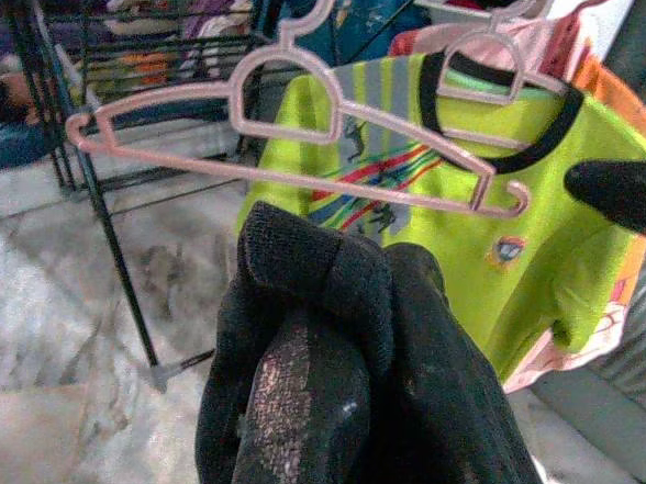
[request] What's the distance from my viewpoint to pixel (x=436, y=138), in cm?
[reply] 31.1 cm.
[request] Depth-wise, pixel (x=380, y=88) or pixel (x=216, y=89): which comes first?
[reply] Pixel (x=216, y=89).
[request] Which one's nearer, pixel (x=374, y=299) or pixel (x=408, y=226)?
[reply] Pixel (x=374, y=299).
